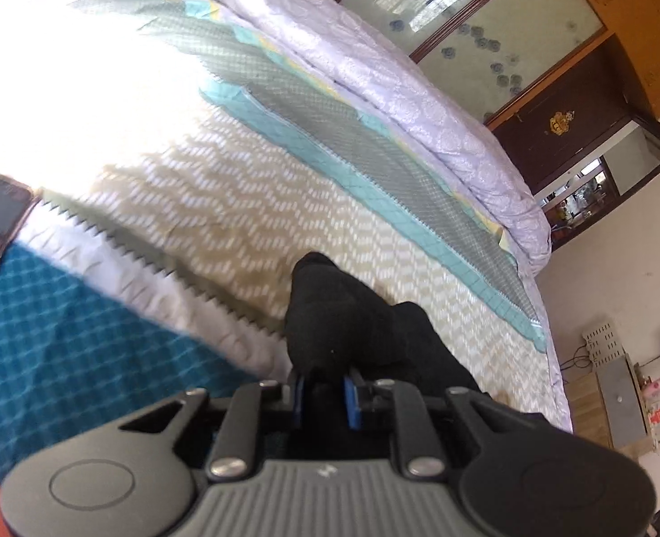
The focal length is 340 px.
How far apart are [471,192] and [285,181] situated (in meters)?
0.871

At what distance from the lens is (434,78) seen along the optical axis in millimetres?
1879

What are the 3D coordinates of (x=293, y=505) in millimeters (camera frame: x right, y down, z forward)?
(-6, 40, 47)

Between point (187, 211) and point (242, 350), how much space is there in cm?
13.6

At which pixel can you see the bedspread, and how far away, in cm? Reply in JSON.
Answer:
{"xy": [211, 214], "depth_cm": 29.7}

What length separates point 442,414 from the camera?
0.088 metres

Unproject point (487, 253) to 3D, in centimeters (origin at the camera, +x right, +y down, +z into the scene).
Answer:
(39.8, -4.2, 78.0)

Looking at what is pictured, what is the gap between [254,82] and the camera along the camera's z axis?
0.498 meters

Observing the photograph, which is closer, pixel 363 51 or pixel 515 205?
pixel 363 51

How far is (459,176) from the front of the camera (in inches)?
41.02

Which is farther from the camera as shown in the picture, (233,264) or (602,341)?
(602,341)

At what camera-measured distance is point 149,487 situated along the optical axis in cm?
4.6

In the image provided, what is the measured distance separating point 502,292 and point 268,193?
1.989ft

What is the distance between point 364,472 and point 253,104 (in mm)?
513

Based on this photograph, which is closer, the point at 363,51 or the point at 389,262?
the point at 389,262

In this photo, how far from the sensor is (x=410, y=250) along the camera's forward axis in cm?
51.8

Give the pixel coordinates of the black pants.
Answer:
(341, 322)

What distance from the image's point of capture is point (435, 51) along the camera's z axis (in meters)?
1.753

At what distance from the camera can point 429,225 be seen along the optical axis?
24.61 inches
